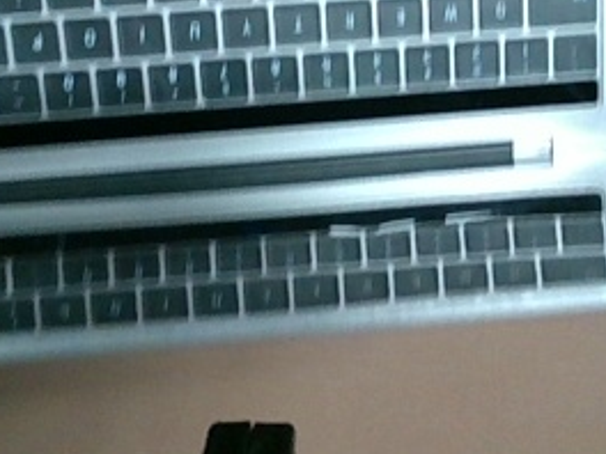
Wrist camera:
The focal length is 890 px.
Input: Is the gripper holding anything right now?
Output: No, nothing
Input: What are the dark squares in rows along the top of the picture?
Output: Keyboard keys
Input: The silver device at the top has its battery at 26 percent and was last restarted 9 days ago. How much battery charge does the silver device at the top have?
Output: 26 percent
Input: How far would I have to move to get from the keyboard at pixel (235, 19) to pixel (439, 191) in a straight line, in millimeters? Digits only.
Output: 99
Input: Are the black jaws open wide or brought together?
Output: The jaws are brought together, nearly shut.
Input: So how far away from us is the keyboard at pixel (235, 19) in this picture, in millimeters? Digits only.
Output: 317
